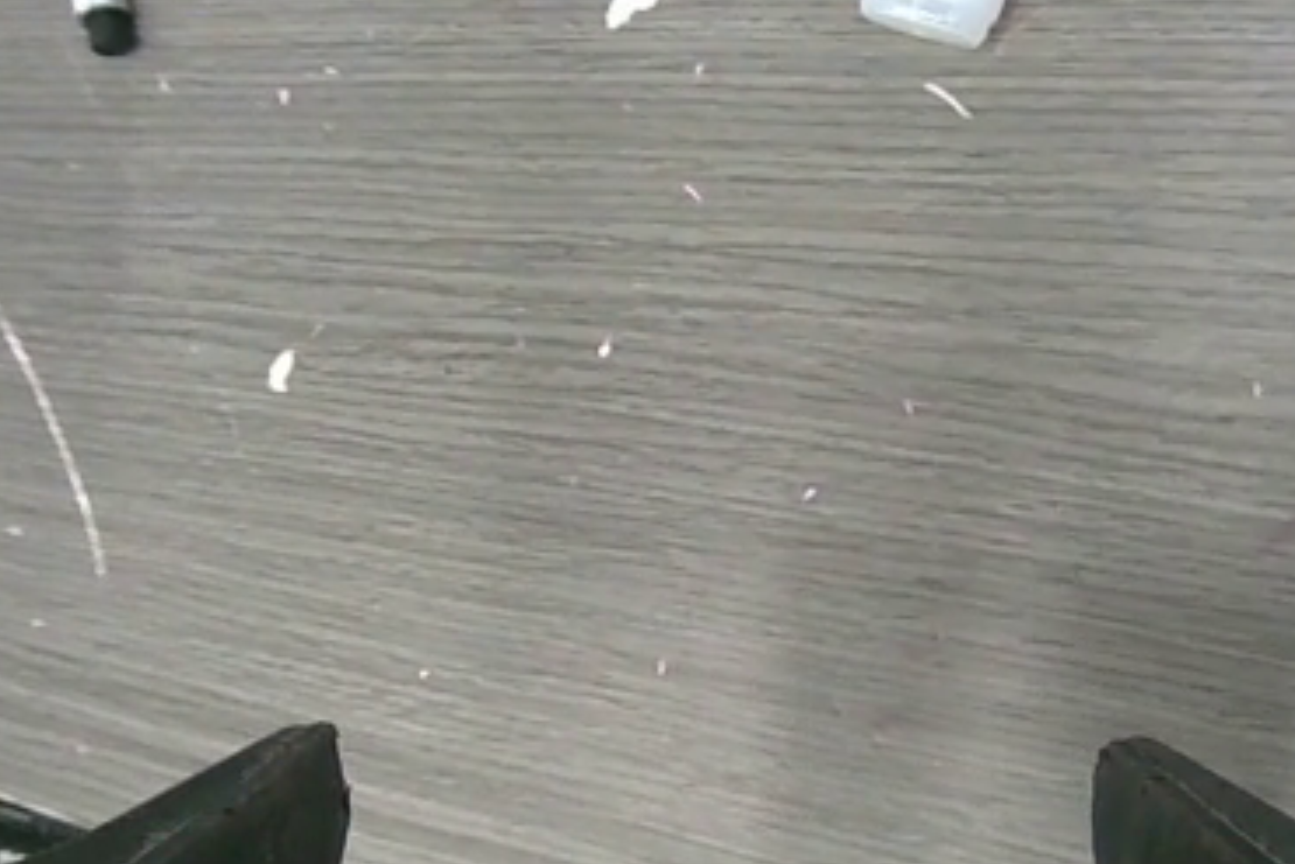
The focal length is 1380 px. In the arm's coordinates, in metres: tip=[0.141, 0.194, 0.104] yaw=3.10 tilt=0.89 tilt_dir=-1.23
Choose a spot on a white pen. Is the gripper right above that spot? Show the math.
White pen: at (110, 15)
Going straight down, the gripper lands at: (959, 670)
Error right in the image ~ -0.187 m
Error up in the image ~ 0.134 m
Image right, in the arm's axes = (cos(yaw), sin(yaw)) = (cos(3.10), sin(3.10)) = (-0.999, 0.042)
Image up, in the arm's axes = (-sin(yaw), cos(yaw)) = (-0.042, -0.999)
Move = error right * image right + error up * image up = -0.187 * (-0.999, 0.042) + 0.134 * (-0.042, -0.999) = (0.181, -0.142) m
New position = tip + move = (0.141, 0.194) + (0.181, -0.142) = (0.322, 0.052) m
Length of the move = sqrt(0.181**2 + (-0.142)**2) = 0.230 m
Lined up (within 0.02 m)? 0.230 >= 0.02, so no
